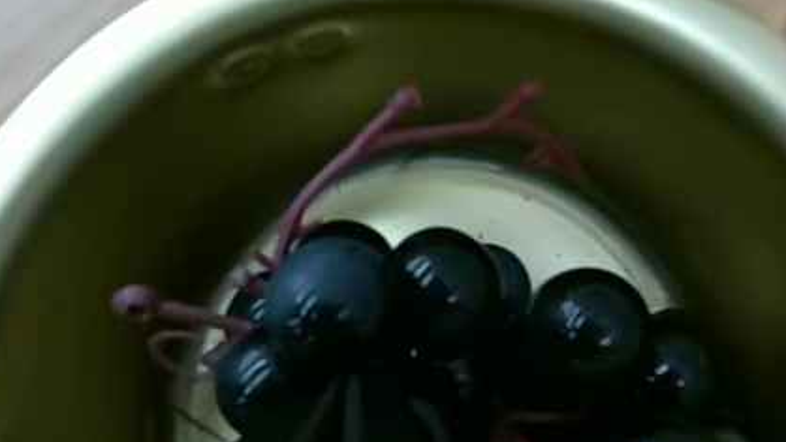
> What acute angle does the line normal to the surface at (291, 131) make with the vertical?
76 degrees
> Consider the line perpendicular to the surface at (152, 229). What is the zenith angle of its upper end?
79 degrees
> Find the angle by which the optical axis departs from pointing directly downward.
11 degrees
